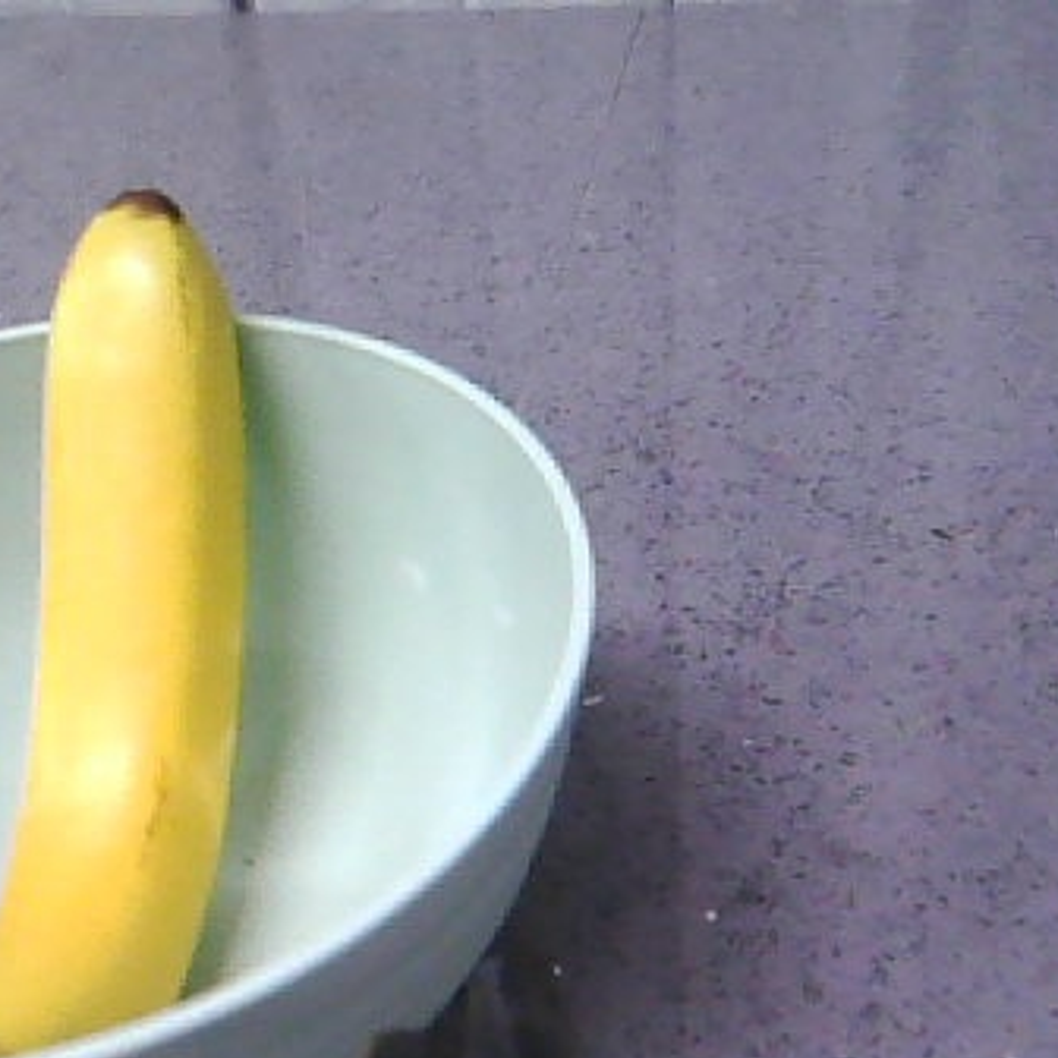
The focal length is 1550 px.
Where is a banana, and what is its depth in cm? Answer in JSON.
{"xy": [105, 895], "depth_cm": 28.1}
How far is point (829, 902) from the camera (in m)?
0.33
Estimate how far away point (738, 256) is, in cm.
52.0
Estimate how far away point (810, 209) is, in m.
0.54
